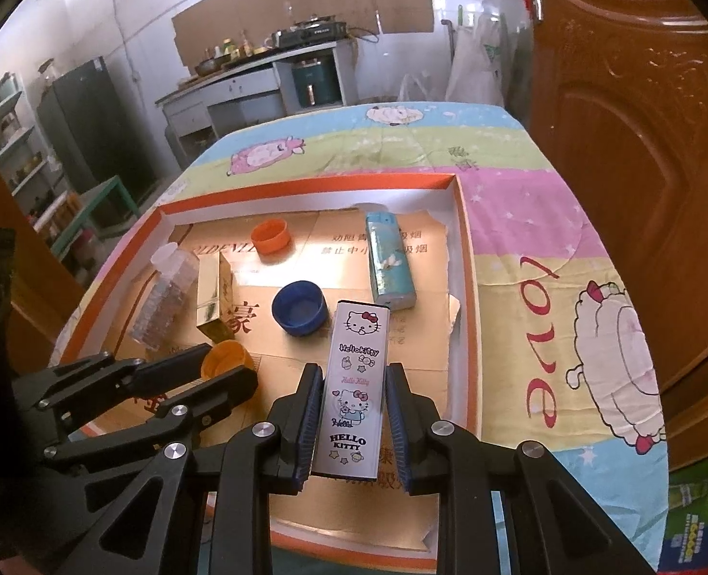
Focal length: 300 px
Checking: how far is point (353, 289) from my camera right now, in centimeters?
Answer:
18.0 centimeters
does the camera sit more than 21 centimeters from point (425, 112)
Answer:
yes
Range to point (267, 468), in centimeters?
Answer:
6.6 centimeters
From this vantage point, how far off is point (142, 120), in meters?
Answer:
1.842 meters
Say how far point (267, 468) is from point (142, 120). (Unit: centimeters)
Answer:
300.6 centimeters
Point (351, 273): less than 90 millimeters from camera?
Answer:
no
